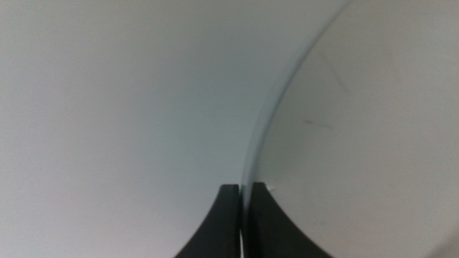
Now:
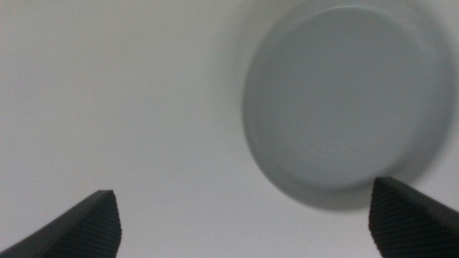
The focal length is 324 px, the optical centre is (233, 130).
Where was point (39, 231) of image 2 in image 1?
on the gripper
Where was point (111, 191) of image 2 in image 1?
on the gripper
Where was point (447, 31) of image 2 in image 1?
out of view
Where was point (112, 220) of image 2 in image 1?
on the gripper
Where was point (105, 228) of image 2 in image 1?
on the gripper
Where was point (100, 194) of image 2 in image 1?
on the gripper
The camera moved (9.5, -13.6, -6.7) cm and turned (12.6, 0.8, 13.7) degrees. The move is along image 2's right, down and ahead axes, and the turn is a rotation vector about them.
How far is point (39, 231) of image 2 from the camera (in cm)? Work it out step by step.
Match in image 1: it moves with the camera, so can't triangulate
Depth by eye ≈ 8.8 cm
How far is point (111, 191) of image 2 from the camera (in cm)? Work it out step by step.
Match in image 1: it moves with the camera, so can't triangulate
Depth by eye ≈ 11.3 cm
